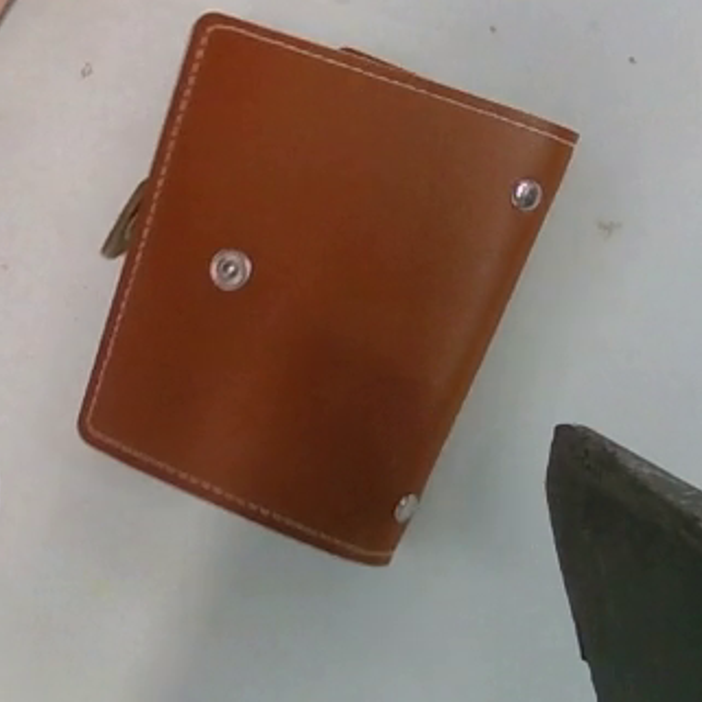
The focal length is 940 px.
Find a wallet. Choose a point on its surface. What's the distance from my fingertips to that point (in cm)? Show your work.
Where the fingertips would meet: pixel (270, 450), depth ≈ 14.9 cm
Wallet: pixel (267, 445), depth ≈ 21.0 cm
Forward = object depth - fingertip depth = 21.0 - 14.9 = 6.1 cm
Right of the fingertips ≈ -0.1 cm
Down from the fingertips ≈ 0.6 cm
Straight-line distance = √(forward² + right² + down²) = √(6.1² + (-0.1)² + 0.6²) = 6.1 cm
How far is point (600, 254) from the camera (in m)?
0.20
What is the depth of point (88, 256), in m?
0.28
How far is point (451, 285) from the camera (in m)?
0.20
